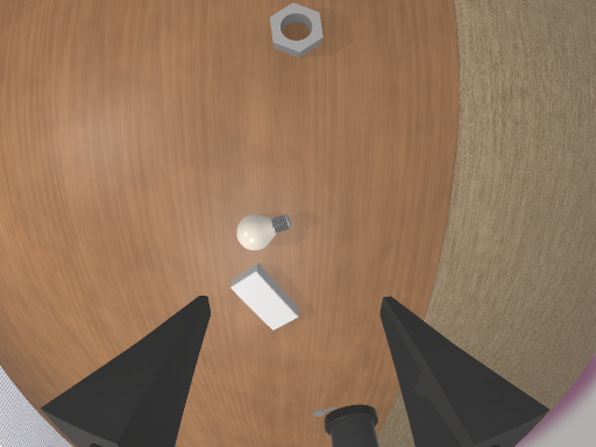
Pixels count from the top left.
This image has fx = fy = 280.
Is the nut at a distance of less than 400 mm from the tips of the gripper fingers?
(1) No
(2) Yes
2
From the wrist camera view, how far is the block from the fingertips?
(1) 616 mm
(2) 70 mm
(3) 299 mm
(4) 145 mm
4
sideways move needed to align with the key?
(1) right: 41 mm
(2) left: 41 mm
1
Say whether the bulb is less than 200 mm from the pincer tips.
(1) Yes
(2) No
1
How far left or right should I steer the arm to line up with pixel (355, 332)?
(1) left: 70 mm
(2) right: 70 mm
2
